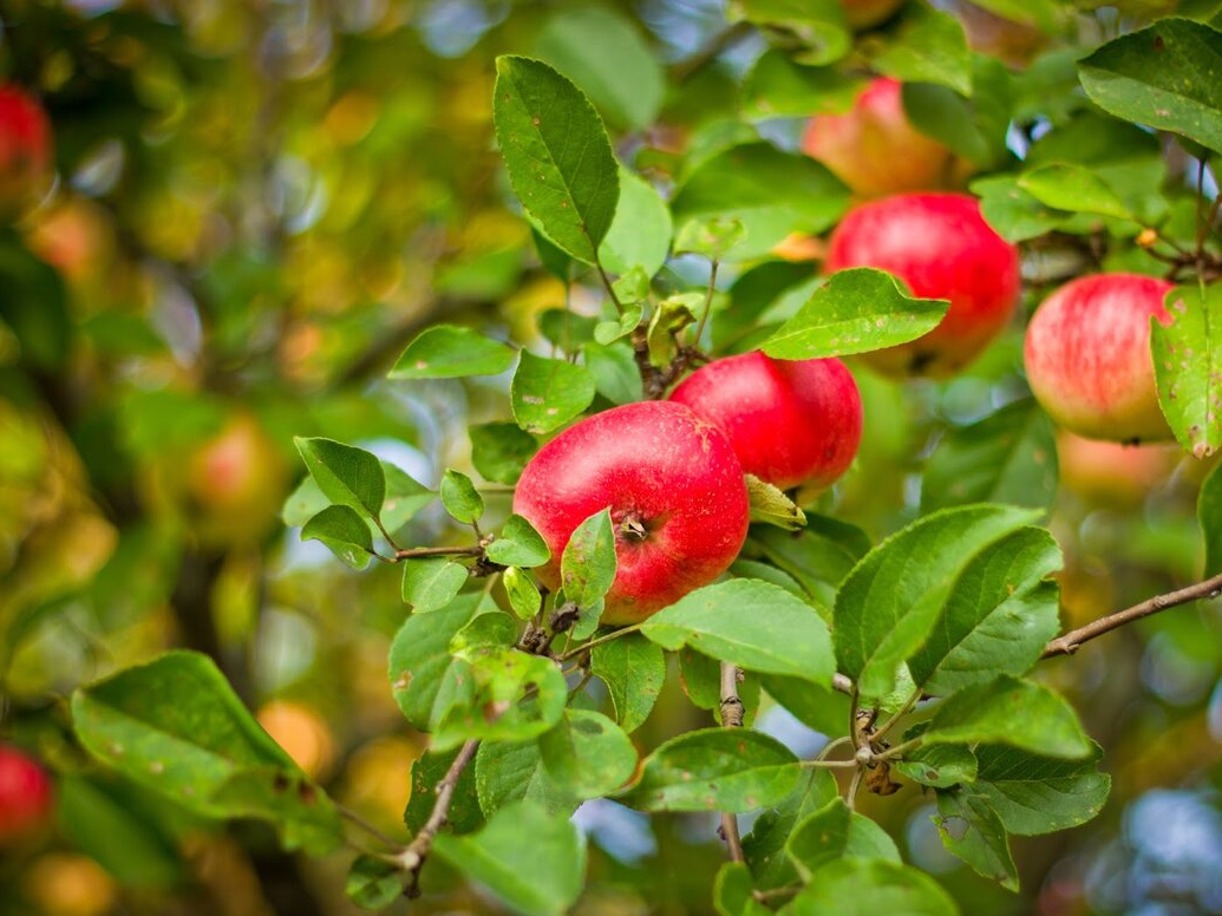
**How long is the green leaf at (201, 747) at its longest point (m)?**
0.078

**Would a ruler show the apple at (642, 499) as wider than 0.033 m?**
Yes.

**What's the depth of the apple at (642, 499) in this frame (m)?**
0.524

**Depth comparison between the green leaf at (201, 747) and the small green leaf at (1207, 359): which is farther?**
small green leaf

